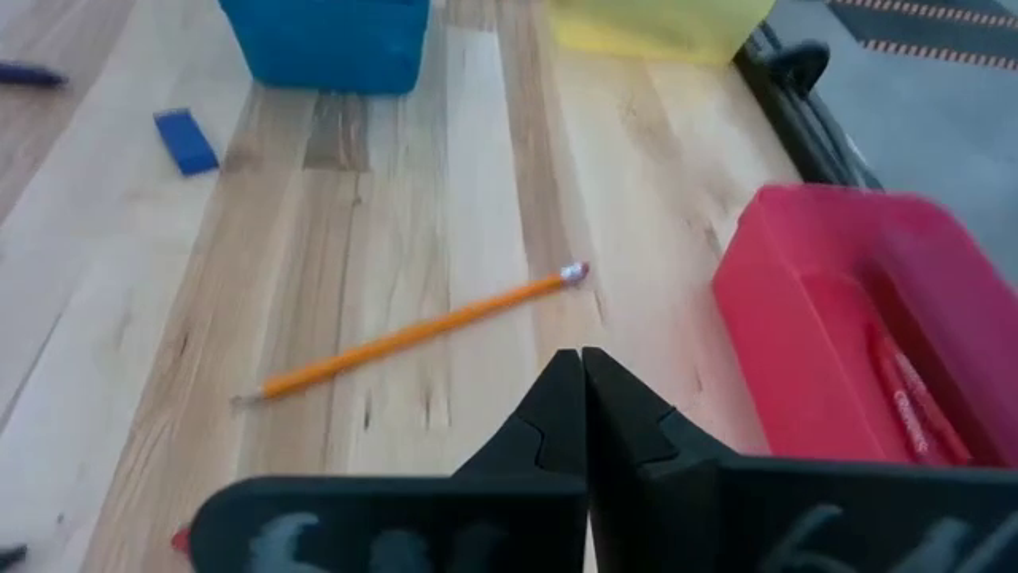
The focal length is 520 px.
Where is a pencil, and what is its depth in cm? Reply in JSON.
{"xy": [288, 382], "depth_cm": 22.7}
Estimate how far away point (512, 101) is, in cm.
38.5
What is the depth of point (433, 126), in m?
0.351
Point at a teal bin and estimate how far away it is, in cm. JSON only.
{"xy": [320, 45], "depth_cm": 32.2}
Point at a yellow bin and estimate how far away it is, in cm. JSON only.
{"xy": [694, 31], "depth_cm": 43.8}
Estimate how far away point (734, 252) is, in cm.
28.5
